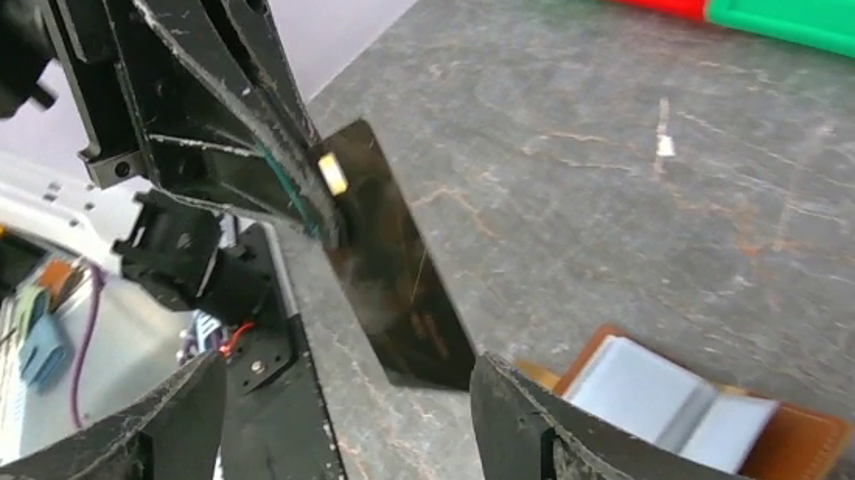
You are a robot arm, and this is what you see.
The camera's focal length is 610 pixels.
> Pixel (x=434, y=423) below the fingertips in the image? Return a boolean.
True
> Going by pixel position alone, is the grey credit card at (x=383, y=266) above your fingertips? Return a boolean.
True
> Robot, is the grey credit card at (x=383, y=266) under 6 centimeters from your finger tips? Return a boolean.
True
